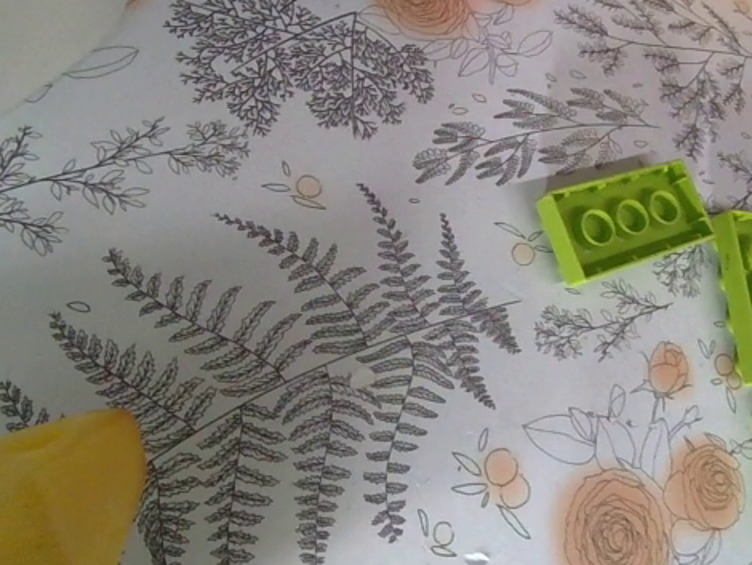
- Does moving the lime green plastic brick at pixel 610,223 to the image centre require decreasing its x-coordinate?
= yes
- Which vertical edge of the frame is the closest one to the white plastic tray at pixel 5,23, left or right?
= left
